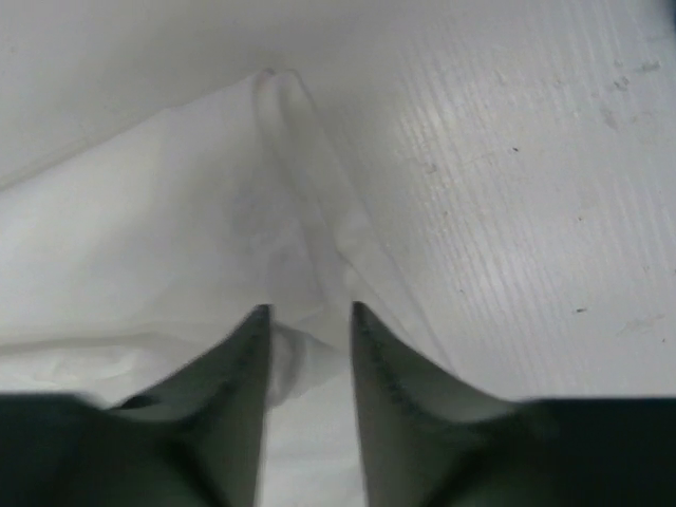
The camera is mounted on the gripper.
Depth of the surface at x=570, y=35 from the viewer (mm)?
The camera is 162 millimetres from the surface at x=570, y=35.
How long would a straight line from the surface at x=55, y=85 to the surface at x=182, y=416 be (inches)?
~6.7 inches
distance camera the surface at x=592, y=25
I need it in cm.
About 16.1 centimetres.
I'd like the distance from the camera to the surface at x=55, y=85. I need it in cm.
Maybe 17.2 centimetres.
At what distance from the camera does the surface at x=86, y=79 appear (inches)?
About 6.7 inches from the camera.
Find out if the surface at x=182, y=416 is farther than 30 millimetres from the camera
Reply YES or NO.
YES
